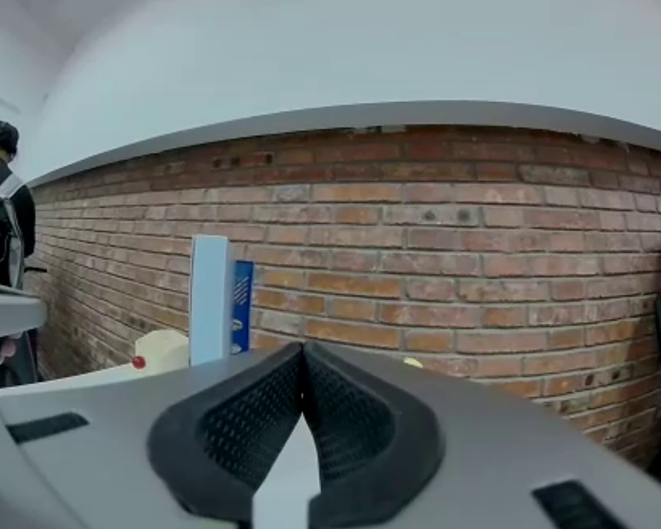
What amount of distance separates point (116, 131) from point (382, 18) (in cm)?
98.7

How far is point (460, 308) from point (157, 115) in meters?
1.03

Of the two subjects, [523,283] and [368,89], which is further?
[523,283]

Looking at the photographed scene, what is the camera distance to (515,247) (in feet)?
1.71

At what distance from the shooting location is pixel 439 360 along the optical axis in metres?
0.55

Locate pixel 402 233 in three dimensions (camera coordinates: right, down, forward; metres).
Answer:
(0.173, -0.073, 0.575)

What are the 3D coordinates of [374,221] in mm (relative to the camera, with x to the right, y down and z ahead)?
(110, -103, 589)

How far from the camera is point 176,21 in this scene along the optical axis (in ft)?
1.92

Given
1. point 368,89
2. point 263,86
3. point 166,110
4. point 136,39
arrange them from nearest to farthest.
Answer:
point 368,89 → point 263,86 → point 166,110 → point 136,39

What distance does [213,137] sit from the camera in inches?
24.48

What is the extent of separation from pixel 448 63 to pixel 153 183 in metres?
1.01

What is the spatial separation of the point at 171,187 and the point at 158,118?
0.25m

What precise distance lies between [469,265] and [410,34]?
0.57m

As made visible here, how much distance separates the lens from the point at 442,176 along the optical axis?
559mm

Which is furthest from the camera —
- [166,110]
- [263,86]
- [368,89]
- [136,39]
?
[136,39]

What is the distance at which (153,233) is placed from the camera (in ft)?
2.39

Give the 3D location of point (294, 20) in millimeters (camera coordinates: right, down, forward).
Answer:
(-86, -671, 470)

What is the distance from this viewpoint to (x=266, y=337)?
626mm

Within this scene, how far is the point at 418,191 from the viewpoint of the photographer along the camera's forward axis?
1.872 ft

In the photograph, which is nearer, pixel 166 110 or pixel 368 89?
pixel 368 89

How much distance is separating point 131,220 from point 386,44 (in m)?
1.04

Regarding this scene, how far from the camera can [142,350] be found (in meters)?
0.45

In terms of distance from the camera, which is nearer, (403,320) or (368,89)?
(368,89)
